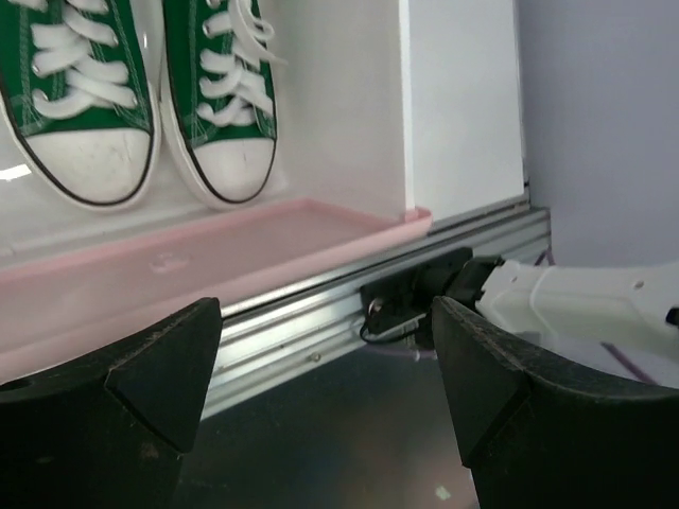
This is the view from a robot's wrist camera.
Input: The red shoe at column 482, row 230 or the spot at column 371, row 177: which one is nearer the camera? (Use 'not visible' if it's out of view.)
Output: not visible
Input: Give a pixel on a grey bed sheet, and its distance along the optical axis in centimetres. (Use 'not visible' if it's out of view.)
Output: not visible
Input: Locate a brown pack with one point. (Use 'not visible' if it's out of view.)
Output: not visible
